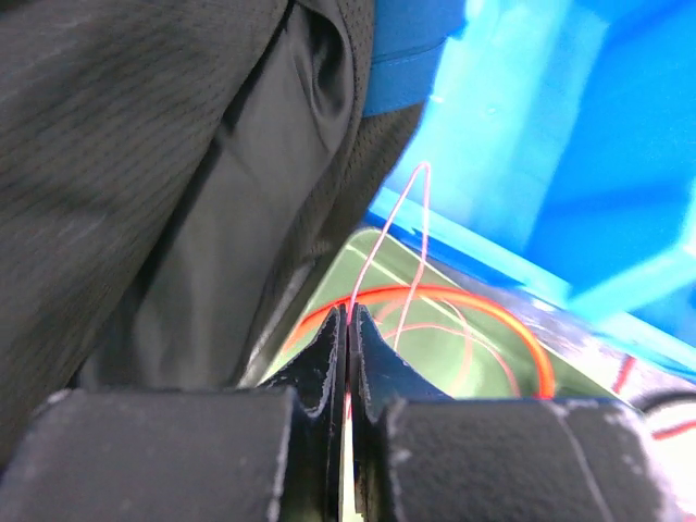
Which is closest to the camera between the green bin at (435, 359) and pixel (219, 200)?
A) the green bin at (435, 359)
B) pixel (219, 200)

B

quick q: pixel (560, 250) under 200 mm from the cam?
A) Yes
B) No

B

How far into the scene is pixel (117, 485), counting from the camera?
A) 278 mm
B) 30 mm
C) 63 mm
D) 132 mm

B

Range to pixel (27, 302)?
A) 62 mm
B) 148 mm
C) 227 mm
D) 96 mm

D

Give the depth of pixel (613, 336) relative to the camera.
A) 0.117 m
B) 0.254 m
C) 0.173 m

B

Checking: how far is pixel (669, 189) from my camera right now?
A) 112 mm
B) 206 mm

B

